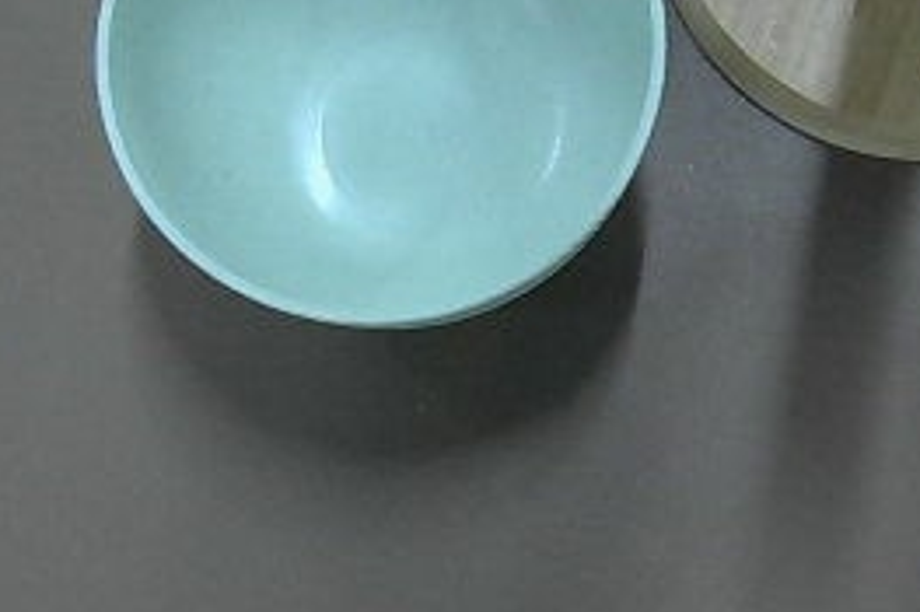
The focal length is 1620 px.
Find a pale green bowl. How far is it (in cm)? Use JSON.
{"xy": [379, 40], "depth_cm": 42.8}
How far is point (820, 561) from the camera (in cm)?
42.2
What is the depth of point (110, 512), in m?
0.427
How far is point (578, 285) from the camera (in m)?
0.431
